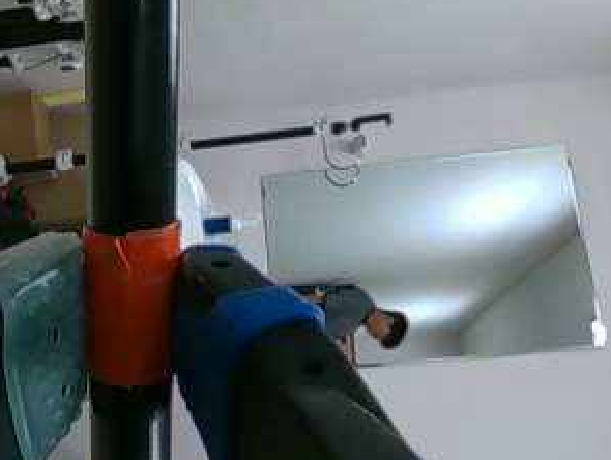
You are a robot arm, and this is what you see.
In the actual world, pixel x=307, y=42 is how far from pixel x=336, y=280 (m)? 0.70 m
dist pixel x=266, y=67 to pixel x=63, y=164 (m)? 0.73 m
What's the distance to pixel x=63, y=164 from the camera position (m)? 1.78 m
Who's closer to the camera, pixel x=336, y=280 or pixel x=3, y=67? Pixel x=3, y=67
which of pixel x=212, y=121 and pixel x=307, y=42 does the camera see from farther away Pixel x=212, y=121
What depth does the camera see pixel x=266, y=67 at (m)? 2.28 m
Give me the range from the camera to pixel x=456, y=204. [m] 2.47 m
